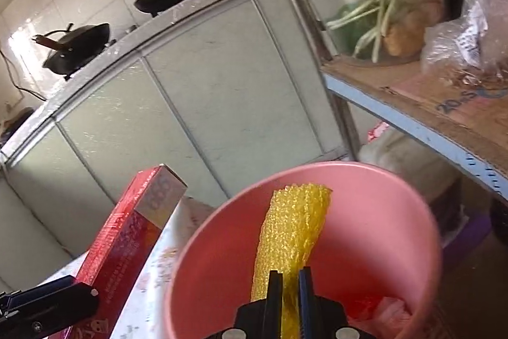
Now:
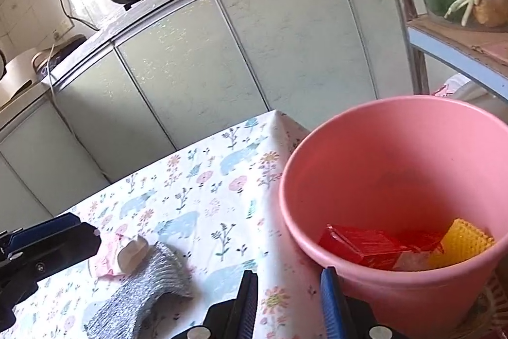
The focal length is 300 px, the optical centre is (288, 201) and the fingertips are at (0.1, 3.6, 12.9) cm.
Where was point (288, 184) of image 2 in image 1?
[177, 285]
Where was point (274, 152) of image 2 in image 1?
[172, 248]
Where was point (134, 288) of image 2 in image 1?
out of view
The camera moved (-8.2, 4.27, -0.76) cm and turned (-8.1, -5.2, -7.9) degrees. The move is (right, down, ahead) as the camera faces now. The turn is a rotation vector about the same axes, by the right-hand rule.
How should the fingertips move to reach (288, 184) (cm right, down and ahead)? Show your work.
In image 1: (177, 285)
Lens distortion: too large to triangulate
Estimated depth ≈ 26.5 cm
Right of the camera = (x − centre x) × depth / focal length = (288 − 288) × 26.5 / 300 = 0.0 cm
Down from the camera = (y − centre y) × depth / focal length = (184 − 201) × 26.5 / 300 = -1.5 cm
From the fingertips = (right, down, depth) − fingertips = (0.0, -1.5, 26.5) − (0.1, 3.6, 12.9) = (-0.1, -5.1, 13.6) cm
Between the fingers? no
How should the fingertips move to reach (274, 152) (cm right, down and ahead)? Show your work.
In image 1: (172, 248)
Lens distortion: too large to triangulate
Estimated depth ≈ 31.8 cm
Right of the camera = (x − centre x) × depth / focal length = (274 − 288) × 31.8 / 300 = -1.5 cm
Down from the camera = (y − centre y) × depth / focal length = (152 − 201) × 31.8 / 300 = -5.2 cm
From the fingertips = (right, down, depth) − fingertips = (-1.5, -5.2, 31.8) − (0.1, 3.6, 12.9) = (-1.6, -8.8, 18.9) cm
Between the fingers? no
